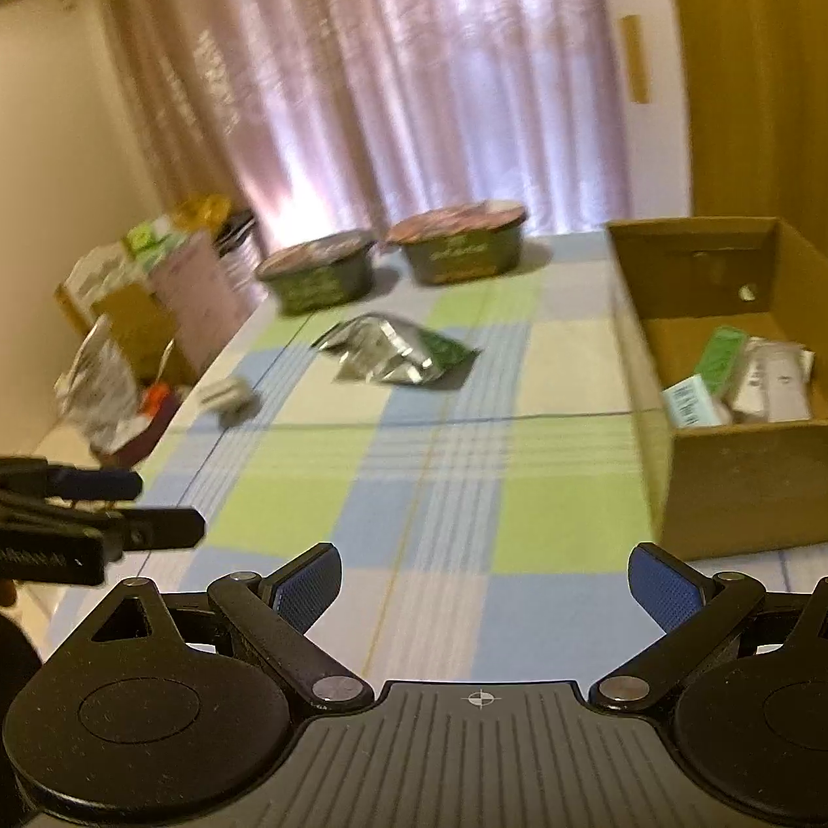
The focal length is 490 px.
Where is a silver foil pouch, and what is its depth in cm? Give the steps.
Position in the image: (377, 348)
Opposite edges: (313, 344), (473, 353)
Span in the image = √((473 - 313)² + (353 - 344)²) = 160 px
True span ≈ 18.9 cm
Depth = focal length · true span / span in the image = 490 · 18.9 / 160 = 57.9 cm
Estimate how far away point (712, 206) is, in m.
0.70
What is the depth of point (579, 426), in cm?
45.3
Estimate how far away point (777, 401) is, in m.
0.36
